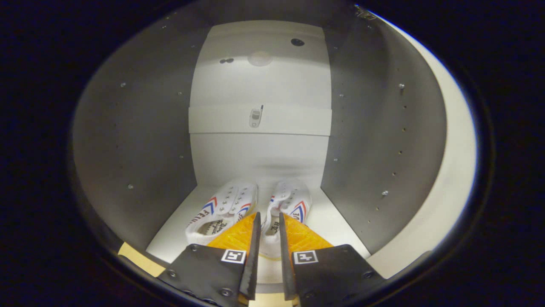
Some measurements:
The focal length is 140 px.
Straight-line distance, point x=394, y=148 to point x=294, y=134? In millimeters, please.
Straight line: 218 millimeters.
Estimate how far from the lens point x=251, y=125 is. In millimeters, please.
Somewhere near 296 millimeters.
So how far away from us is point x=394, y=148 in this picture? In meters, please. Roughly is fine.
The camera is 0.12 meters from point x=394, y=148.
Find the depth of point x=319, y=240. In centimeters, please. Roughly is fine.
It's about 8 centimeters away.
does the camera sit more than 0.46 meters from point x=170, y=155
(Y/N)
N
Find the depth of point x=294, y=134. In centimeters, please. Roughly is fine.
About 31 centimeters from the camera.
